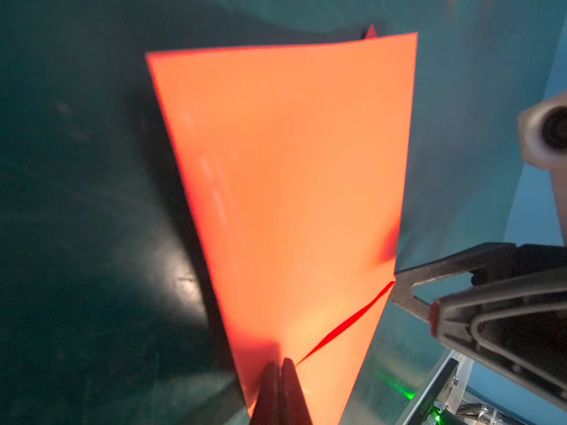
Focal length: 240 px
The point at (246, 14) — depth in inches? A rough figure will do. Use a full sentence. From the lens, the point at (246, 14) is about 2 inches away.
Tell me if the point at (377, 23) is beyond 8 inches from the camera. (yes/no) no
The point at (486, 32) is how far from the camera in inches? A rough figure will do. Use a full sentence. The camera is separated from the point at (486, 32) by 6 inches.
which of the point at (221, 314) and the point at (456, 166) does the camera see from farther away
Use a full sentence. Seen from the camera, of the point at (221, 314) and the point at (456, 166) the further one is the point at (456, 166).
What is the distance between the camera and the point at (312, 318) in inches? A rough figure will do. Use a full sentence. The range from the camera to the point at (312, 318) is 4 inches.
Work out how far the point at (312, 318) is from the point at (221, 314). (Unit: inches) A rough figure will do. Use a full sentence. The direct distance between the point at (312, 318) and the point at (221, 314) works out to 2 inches.
